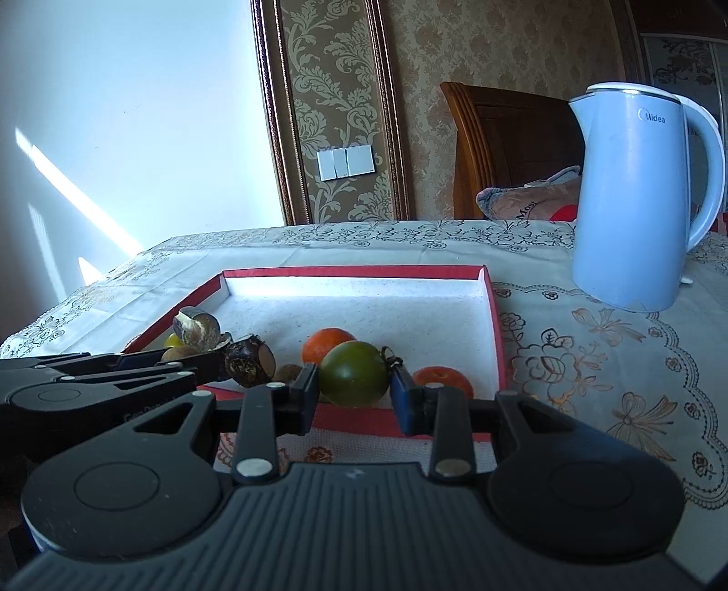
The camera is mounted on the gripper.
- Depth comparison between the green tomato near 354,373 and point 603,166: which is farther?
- Of the green tomato near 354,373 and point 603,166, the more remote from the camera is point 603,166.
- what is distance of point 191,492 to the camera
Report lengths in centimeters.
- Point 191,492 sits 4.6cm from the camera.
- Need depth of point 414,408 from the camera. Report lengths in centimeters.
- Point 414,408 appears at a camera distance of 9.6cm.
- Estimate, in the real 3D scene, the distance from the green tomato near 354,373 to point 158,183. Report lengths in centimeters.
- The 3D distance between the green tomato near 354,373 and point 158,183 comes to 97.8cm.
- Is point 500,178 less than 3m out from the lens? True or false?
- true
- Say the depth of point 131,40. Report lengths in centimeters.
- Looking through the camera, point 131,40 is about 63.9cm away.
